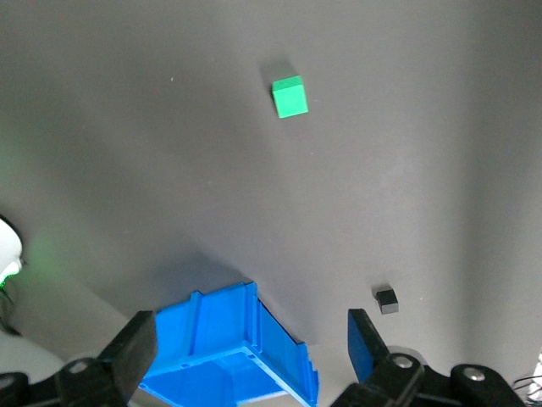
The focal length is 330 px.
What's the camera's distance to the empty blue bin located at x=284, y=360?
68.0 cm
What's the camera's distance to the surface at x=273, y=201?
52.9 cm
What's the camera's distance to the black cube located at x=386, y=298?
67.9 cm
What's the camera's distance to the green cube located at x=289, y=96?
38.8 cm
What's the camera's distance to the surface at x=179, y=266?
62.3 cm
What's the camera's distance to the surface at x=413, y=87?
41.7 cm
